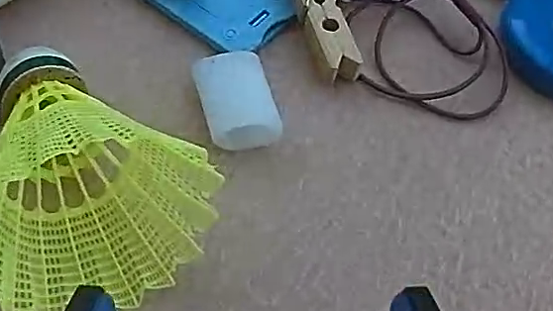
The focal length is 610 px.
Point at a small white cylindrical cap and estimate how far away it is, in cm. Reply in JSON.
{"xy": [237, 100], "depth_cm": 18.1}
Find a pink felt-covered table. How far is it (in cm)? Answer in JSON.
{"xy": [347, 268], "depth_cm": 16.6}
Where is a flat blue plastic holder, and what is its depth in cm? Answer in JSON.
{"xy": [218, 9], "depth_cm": 20.9}
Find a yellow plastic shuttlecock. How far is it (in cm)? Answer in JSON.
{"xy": [89, 208], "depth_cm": 16.5}
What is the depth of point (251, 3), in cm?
21.2
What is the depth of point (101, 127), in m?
0.139
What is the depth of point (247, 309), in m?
0.159
